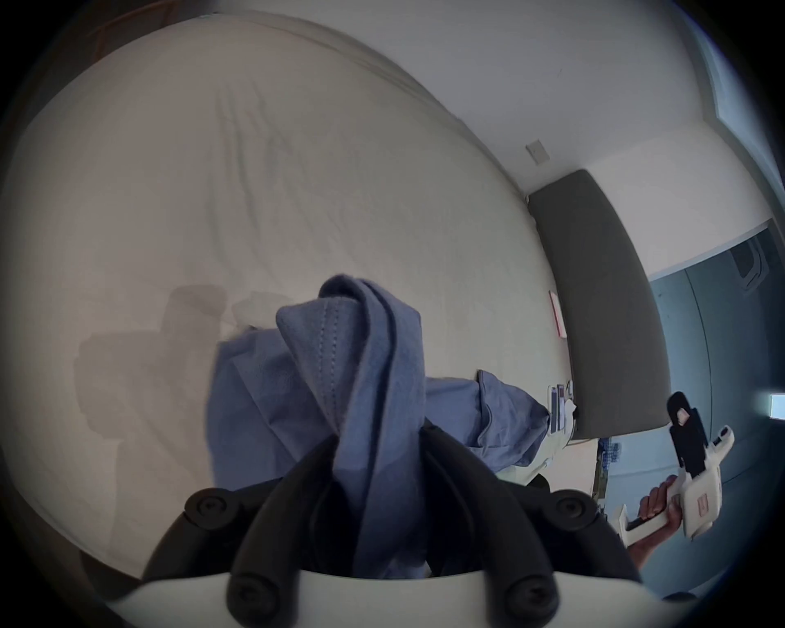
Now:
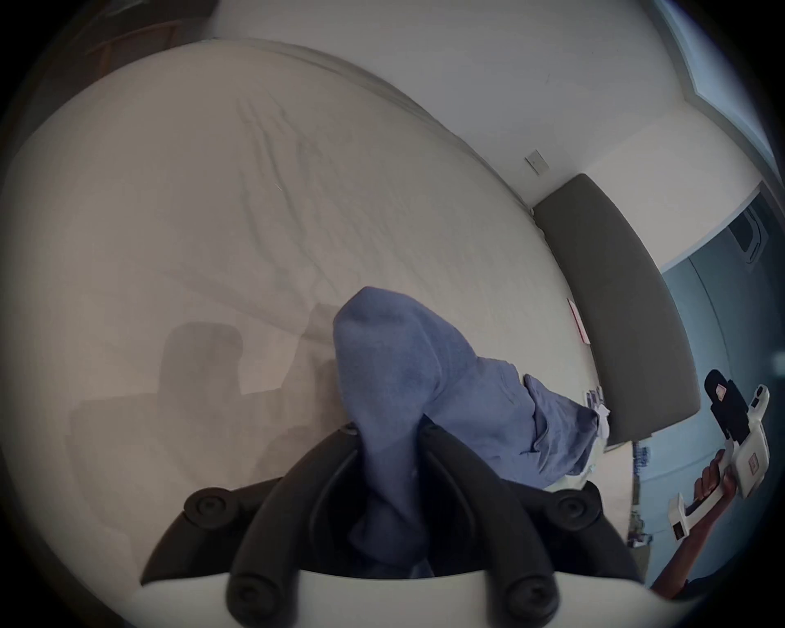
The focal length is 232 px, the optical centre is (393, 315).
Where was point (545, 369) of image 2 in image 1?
[503, 364]
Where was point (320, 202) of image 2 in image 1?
[277, 203]
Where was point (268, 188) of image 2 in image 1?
[230, 192]
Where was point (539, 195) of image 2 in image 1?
[537, 184]
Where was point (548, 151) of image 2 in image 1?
[550, 141]
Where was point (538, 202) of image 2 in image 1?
[535, 190]
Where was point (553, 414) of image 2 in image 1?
[502, 409]
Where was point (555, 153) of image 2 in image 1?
[557, 145]
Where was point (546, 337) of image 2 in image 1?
[511, 332]
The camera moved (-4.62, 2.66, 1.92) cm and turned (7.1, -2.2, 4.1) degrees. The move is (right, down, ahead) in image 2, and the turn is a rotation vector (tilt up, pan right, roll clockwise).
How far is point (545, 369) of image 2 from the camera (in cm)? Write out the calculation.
In image 1: (503, 364)
Lens distortion: too large to triangulate
Depth ~ 36.1 cm
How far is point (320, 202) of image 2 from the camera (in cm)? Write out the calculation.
In image 1: (277, 203)
Lens distortion: too large to triangulate
Depth ~ 19.6 cm
